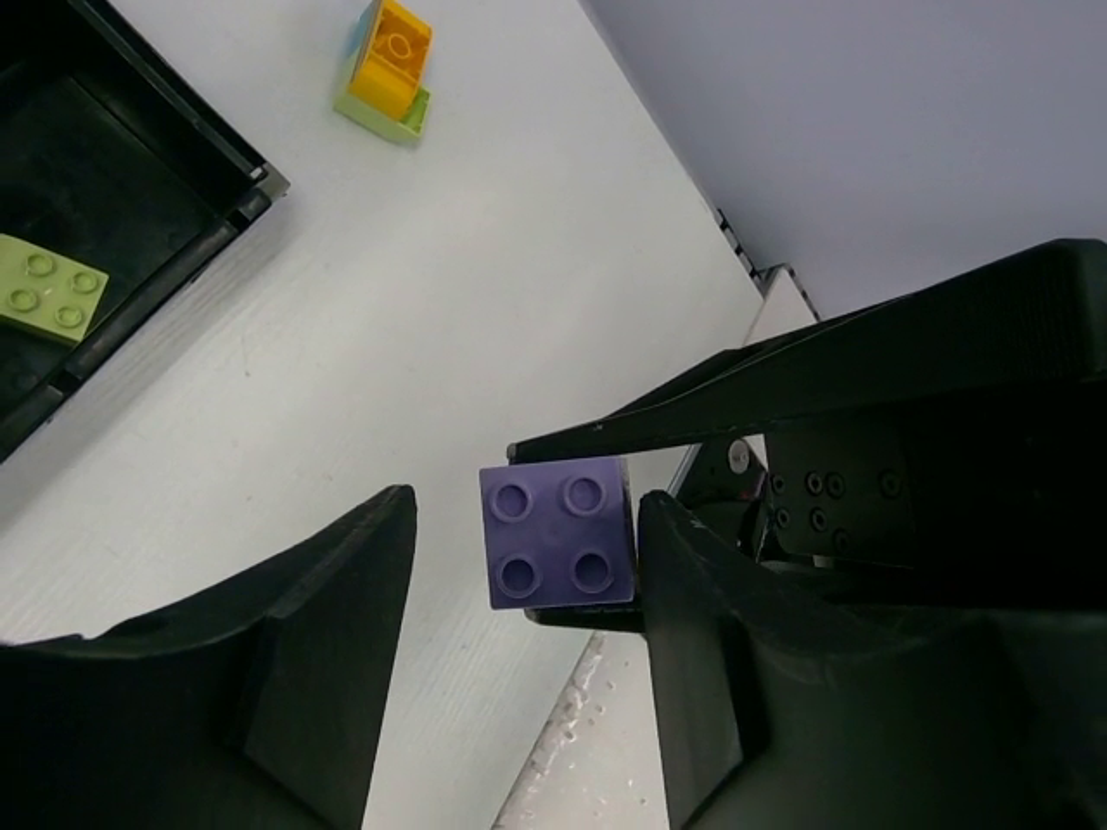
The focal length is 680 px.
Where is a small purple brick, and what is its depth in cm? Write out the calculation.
Location: (559, 536)
Edge pixels: (552, 462), (564, 606)
Size in the image = √((564 - 552)² + (606 - 462)²) = 144 px
True size ≈ 3.2 cm
Distance from the camera = focal length × true size / size in the image = 680 × 3.2 / 144 = 15.1 cm
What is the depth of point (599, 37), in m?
0.526
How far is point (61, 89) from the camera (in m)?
0.296
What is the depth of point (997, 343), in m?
0.115
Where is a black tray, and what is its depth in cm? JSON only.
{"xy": [125, 177], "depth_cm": 31.0}
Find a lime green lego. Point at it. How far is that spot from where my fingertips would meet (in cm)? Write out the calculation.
Where the fingertips would meet: pixel (522, 502), depth ≈ 14.9 cm
Lime green lego: pixel (52, 293), depth ≈ 27.3 cm
Ahead = object depth - fingertip depth = 27.3 - 14.9 = 12.4 cm
Right of the fingertips ≈ -19.6 cm
Down from the fingertips ≈ -7.1 cm
Straight-line distance = √(ahead² + right² + down²) = √(12.4² + (-19.6)² + (-7.1)²) = 24.3 cm
